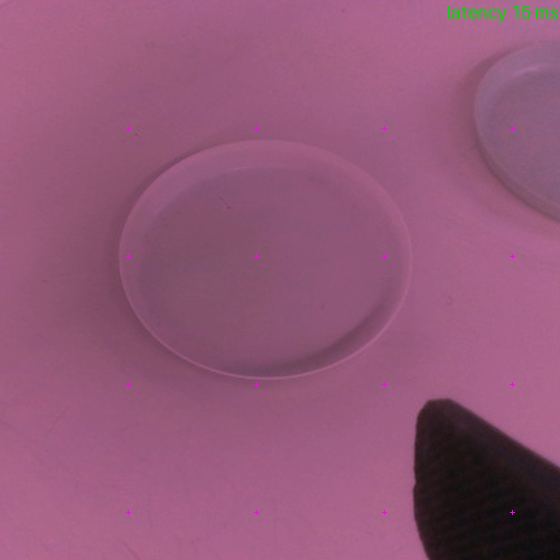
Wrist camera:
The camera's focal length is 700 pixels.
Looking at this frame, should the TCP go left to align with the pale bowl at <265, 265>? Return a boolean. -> False
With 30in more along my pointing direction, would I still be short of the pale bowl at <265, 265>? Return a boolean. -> False
